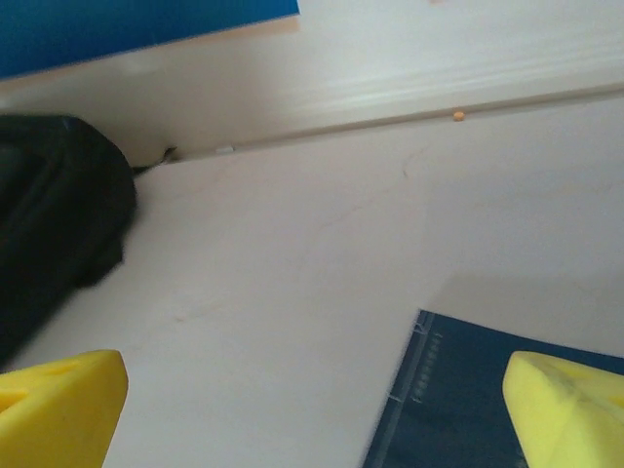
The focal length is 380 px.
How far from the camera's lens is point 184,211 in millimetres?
428

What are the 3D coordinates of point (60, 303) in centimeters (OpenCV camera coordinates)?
(-24.6, 6.9, 37.5)

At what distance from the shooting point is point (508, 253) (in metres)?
0.300

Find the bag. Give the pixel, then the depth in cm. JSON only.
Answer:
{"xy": [54, 215], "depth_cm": 34.1}

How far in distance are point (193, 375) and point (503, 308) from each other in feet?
0.770

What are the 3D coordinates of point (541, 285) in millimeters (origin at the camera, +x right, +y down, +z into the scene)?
(168, 37, 276)

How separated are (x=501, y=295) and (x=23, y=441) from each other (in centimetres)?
28.5

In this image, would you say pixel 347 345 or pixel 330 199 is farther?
pixel 330 199

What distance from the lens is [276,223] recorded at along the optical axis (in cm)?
38.1

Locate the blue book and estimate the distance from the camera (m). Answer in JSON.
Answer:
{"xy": [487, 400], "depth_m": 0.227}

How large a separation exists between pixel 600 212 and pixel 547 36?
200 millimetres

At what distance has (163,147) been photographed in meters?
0.531

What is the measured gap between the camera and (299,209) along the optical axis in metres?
0.386

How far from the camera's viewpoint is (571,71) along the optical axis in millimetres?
408

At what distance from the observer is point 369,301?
30.0 centimetres

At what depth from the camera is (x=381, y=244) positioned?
1.096ft

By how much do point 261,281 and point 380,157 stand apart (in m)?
0.185

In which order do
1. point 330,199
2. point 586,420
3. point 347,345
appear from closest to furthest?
point 586,420, point 347,345, point 330,199

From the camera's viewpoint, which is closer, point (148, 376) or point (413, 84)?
point (148, 376)
